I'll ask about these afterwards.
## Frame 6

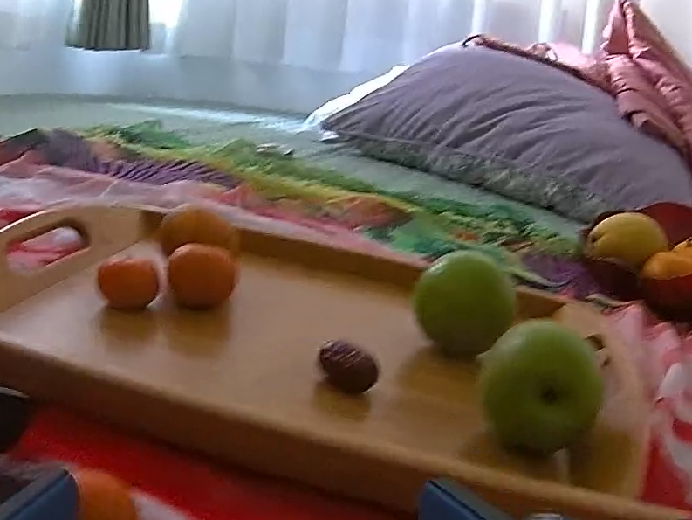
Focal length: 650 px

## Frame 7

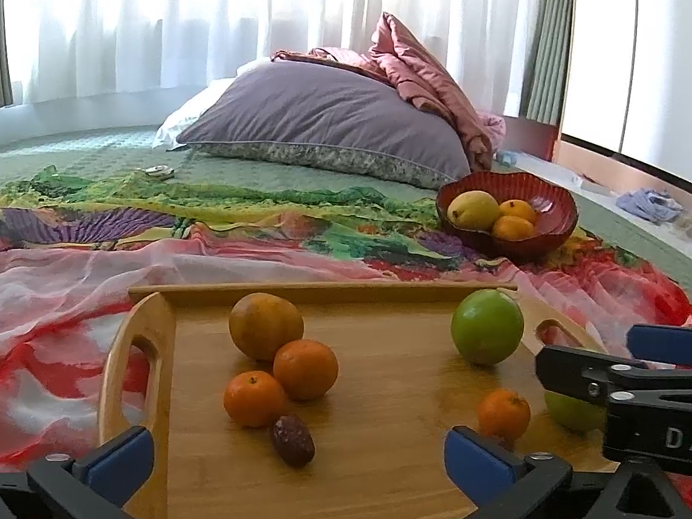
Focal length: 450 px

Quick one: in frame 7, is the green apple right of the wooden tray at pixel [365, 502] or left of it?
Right.
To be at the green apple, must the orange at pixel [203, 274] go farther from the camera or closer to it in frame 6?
Closer.
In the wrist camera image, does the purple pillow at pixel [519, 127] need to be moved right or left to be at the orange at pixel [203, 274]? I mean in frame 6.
Left.
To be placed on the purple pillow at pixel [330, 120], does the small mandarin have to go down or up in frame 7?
Up.
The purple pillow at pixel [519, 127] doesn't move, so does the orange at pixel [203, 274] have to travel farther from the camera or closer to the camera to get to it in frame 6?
Farther.
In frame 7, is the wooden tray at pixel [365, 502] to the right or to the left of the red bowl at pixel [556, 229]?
Left.
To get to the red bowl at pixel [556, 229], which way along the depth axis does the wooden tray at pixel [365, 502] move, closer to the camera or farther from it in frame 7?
Farther.
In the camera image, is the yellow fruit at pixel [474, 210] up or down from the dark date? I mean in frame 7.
Up.
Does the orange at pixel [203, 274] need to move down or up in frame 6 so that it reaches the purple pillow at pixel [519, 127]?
Up.
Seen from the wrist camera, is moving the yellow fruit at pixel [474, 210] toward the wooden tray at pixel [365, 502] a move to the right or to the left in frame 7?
Left.
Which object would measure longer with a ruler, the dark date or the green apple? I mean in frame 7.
The green apple.
